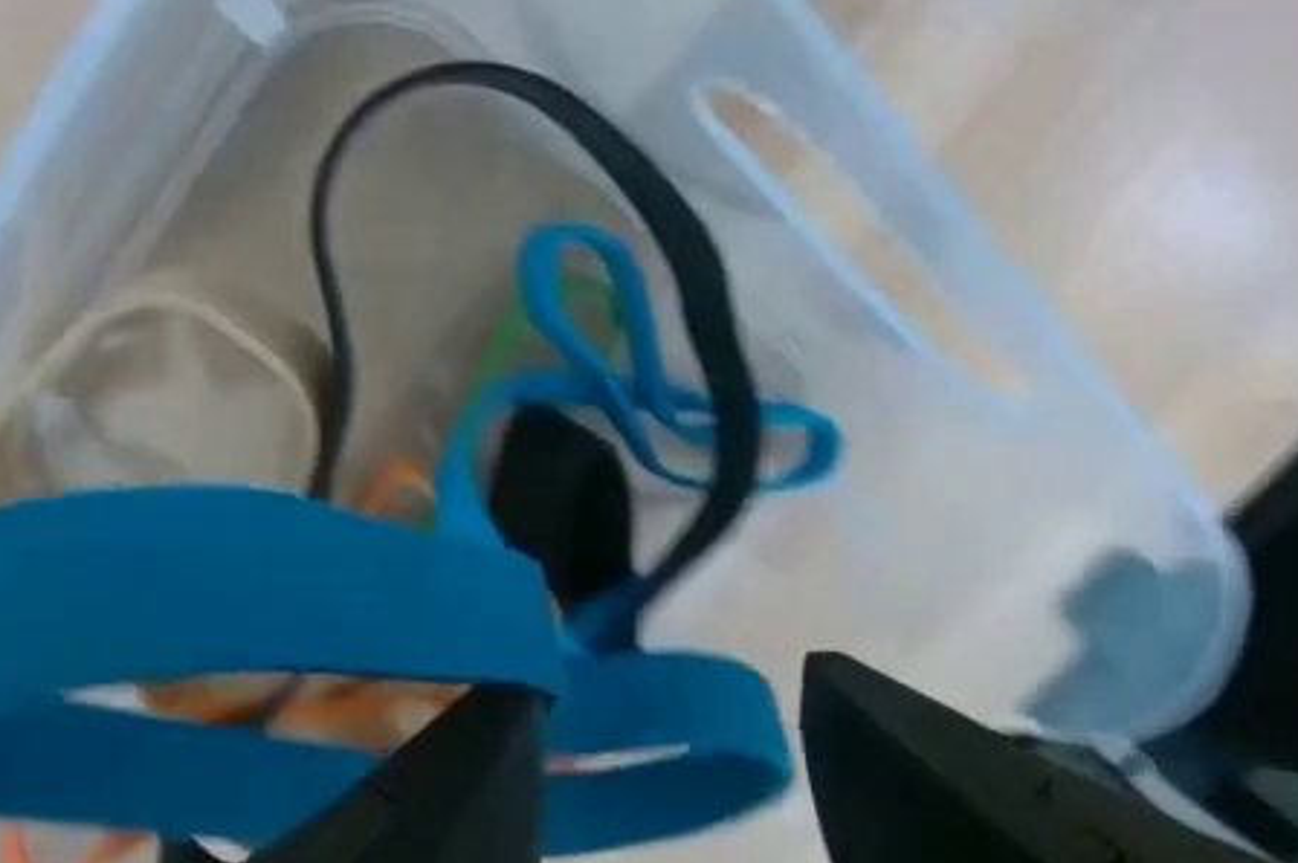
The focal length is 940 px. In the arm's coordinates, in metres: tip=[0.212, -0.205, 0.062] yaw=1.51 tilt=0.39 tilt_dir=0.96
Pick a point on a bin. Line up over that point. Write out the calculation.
Bin: pixel (1038, 450)
Going straight down, the gripper lands at: (550, 498)
Offset right in the picture: about 0.114 m
Offset up in the picture: about -0.018 m, after correcting for the viewing angle (in raw pixels, the point is above the landing spot)
Picture right, in the arm's axes = (cos(yaw), sin(yaw)) = (cos(1.51), sin(1.51)) = (0.061, 0.998)
Picture up, in the arm's axes = (-sin(yaw), cos(yaw)) = (-0.998, 0.061)
Move = offset right * picture right + offset up * picture up = 0.114 * (0.061, 0.998) + (-0.018) * (-0.998, 0.061) = (0.025, 0.113) m
Target = tip + move = (0.212, -0.205) + (0.025, 0.113) = (0.237, -0.092) m
Length of the move = sqrt(0.025^2 + 0.113^2) = 0.116 m
Lined up before the move (within 0.02 m)? 0.116 >= 0.02, so no
